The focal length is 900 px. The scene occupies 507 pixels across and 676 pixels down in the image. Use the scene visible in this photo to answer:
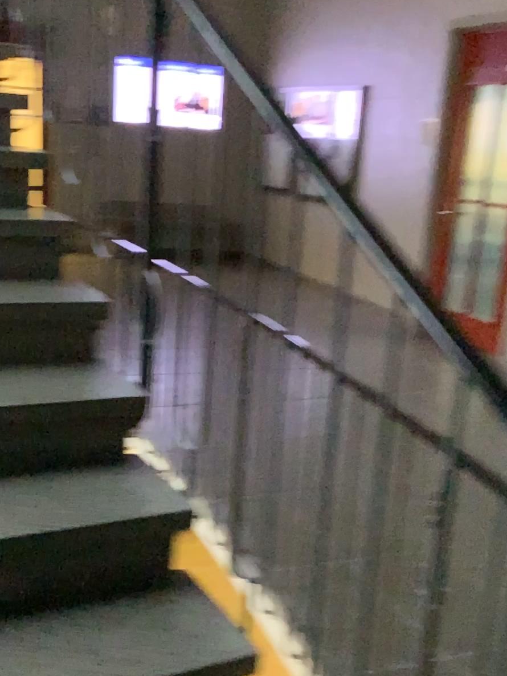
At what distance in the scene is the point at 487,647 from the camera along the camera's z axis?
8.98ft

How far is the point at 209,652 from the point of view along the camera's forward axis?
158cm

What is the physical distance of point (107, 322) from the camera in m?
2.35

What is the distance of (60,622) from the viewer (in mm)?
1678

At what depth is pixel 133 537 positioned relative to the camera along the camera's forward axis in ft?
5.86

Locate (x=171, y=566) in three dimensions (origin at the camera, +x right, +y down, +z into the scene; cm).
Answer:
(-18, 50, 195)

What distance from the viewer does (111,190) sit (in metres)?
2.43

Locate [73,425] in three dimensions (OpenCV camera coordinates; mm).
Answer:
(-396, 194, 1994)

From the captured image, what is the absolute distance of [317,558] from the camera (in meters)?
3.14

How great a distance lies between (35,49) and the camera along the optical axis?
10.1 ft

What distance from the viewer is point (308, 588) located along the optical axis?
3.09m
